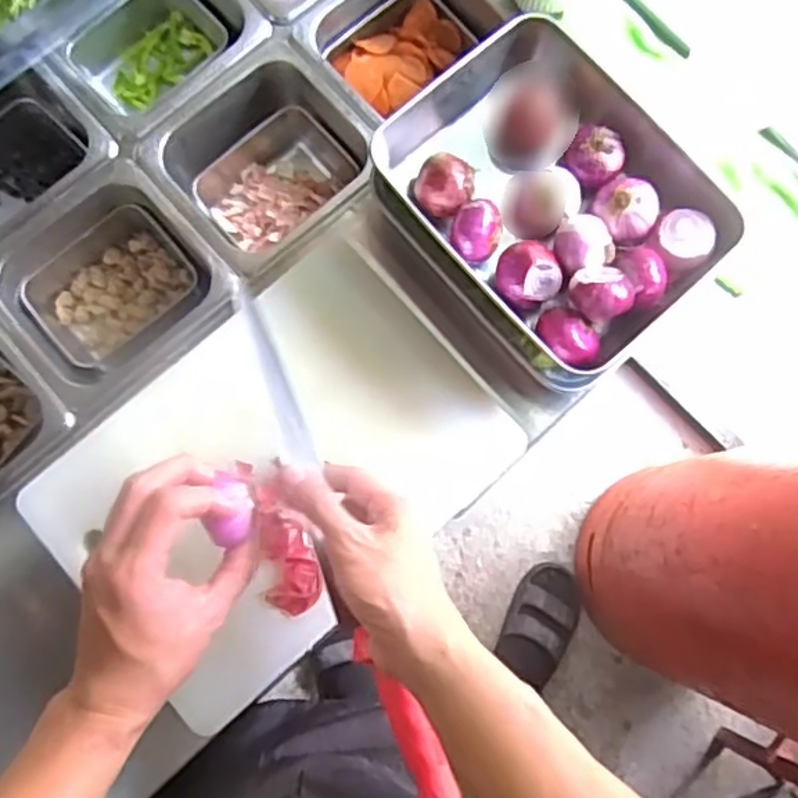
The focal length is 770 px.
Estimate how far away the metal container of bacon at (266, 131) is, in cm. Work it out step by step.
Edge pixels: (190, 221), (334, 91)
True size ≈ 18.1 cm
Size in pixels = √((334 − 190)² + (221 − 91)²) = 194 px
Distance from the camera = focal length × true size / size in pixels = 770 × 18.1 / 194 = 71.8 cm
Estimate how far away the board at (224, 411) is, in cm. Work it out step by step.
Edge pixels: (77, 580), (410, 304)
True size ≈ 35.3 cm
Size in pixels = √((410 − 77)² + (580 − 304)²) = 433 px
Distance from the camera = focal length × true size / size in pixels = 770 × 35.3 / 433 = 62.8 cm
